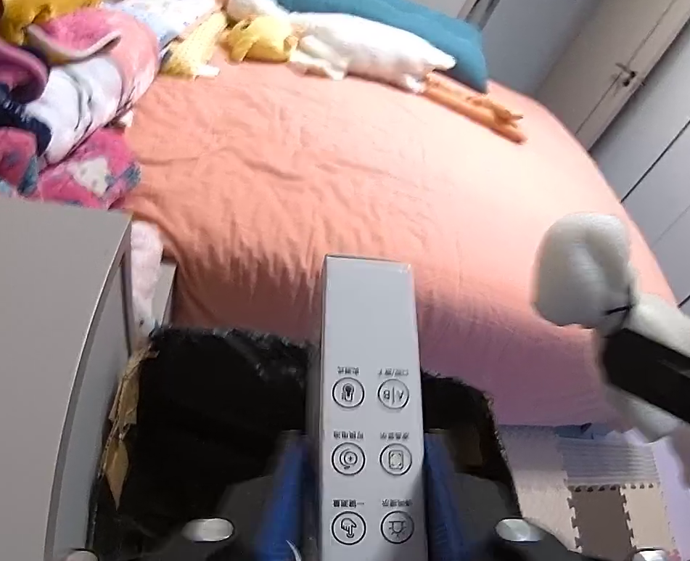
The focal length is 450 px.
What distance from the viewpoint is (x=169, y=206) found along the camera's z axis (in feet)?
2.257

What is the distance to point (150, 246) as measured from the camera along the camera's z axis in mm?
624

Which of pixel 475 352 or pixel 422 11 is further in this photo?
pixel 422 11

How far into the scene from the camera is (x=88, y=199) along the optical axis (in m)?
0.512

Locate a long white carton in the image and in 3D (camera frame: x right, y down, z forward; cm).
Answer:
(369, 464), at (0.6, 4.3, 10.0)

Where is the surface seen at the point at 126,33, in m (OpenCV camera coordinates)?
(-0.400, -0.468, 0.662)

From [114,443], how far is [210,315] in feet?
1.559

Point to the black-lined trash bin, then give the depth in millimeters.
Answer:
[192,378], 362 millimeters

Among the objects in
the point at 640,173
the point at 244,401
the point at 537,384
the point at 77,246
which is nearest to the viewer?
the point at 77,246

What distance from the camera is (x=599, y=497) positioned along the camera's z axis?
1145mm

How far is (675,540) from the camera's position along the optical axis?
1125mm

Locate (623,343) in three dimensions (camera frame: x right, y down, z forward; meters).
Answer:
(0.082, 0.016, 0.113)

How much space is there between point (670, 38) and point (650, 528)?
2296 mm

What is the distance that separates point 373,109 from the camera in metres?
1.191

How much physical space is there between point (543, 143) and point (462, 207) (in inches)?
31.69

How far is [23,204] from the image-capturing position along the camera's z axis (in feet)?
0.842

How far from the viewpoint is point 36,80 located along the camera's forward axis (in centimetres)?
38.1

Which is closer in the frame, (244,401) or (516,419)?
(244,401)

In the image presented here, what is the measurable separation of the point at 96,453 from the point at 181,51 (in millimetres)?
1063
